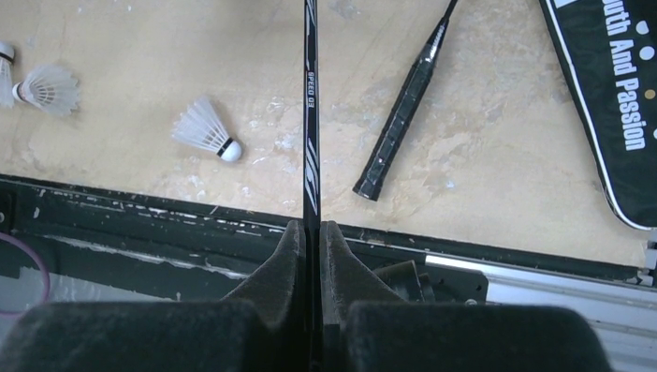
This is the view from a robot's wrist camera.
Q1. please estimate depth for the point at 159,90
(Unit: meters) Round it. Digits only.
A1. 0.50

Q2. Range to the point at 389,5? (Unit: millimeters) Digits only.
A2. 452

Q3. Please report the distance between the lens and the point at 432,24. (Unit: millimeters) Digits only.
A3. 447

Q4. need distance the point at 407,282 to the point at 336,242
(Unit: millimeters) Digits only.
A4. 226

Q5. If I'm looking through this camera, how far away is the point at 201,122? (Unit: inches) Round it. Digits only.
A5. 18

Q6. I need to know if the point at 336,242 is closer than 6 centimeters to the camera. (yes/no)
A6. no

